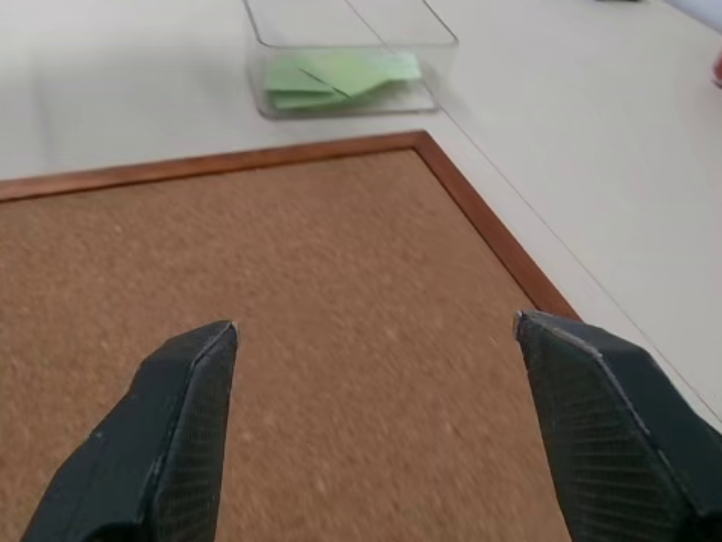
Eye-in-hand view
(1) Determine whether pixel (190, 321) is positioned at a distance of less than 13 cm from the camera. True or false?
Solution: false
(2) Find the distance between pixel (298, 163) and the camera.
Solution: 38 cm
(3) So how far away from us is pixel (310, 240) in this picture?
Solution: 33 cm
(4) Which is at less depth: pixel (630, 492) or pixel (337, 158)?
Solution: pixel (630, 492)
